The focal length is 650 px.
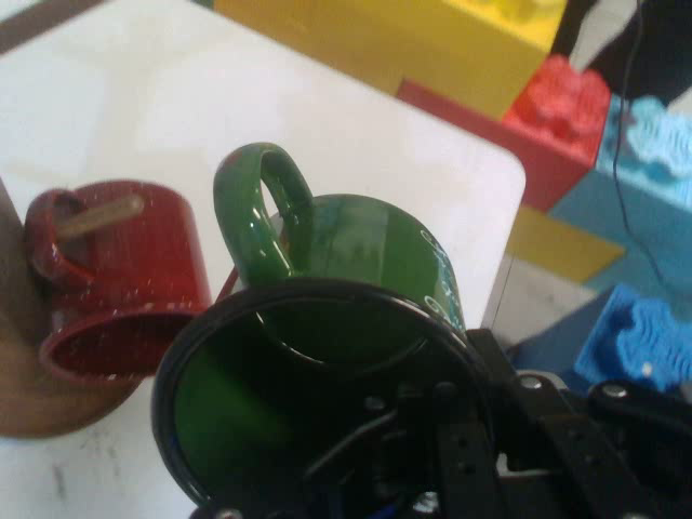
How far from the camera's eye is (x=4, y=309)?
36.3cm

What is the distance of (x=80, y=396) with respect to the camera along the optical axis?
0.418m

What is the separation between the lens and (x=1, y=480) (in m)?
0.394

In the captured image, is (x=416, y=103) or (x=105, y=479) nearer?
(x=105, y=479)

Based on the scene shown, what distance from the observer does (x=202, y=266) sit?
1.253 feet

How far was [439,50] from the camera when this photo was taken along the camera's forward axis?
0.919 metres

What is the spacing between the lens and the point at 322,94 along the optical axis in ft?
1.895

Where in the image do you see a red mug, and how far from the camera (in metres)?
(131,283), 0.331 metres

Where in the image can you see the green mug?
(373, 252)

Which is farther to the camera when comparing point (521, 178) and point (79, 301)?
point (521, 178)

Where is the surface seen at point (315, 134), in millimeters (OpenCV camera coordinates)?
(-27, -106, 556)

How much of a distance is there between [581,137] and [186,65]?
0.665 m

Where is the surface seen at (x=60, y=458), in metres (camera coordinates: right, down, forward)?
(-0.176, 0.123, 0.405)

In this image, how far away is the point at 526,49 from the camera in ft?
2.834

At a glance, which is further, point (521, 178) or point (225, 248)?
point (521, 178)

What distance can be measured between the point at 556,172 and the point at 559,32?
0.238m

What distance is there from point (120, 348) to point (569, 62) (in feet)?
3.169

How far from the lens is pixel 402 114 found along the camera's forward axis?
58.9 cm

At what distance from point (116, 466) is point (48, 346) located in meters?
0.115
